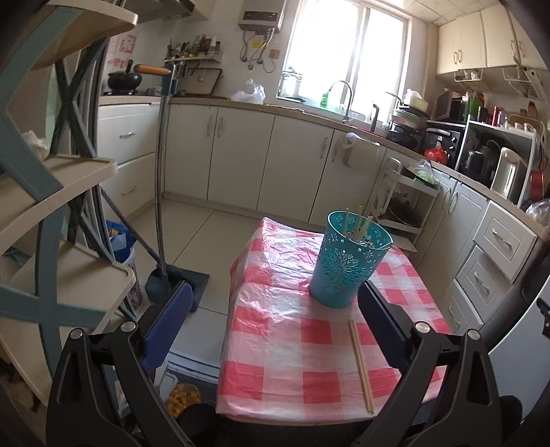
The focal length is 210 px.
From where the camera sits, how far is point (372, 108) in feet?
4.987

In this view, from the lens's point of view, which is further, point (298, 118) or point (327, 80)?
point (327, 80)

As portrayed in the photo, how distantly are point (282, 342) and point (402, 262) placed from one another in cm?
48.5

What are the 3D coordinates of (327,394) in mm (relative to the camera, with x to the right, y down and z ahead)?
(77, 246, 222)

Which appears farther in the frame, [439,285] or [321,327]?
[439,285]

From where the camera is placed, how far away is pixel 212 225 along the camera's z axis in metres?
1.354

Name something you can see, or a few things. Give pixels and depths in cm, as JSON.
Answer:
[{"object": "teal cut-out utensil holder", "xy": [349, 261], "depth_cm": 32.9}, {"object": "red-and-white checked cloth", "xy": [275, 344], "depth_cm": 29.5}]

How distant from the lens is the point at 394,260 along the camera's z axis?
0.583m

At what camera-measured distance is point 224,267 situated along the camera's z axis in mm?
1044

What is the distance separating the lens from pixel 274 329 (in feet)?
1.050

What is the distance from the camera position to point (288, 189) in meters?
1.398

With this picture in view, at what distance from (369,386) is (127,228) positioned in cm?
79.4

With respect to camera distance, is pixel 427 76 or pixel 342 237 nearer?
pixel 342 237

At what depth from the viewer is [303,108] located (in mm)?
1628

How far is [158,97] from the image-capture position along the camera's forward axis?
1.027 m

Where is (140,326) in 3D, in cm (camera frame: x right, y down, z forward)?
(-5.4, 4.2, 6.6)

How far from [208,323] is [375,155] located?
1.219m

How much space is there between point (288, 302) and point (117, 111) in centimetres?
113.0
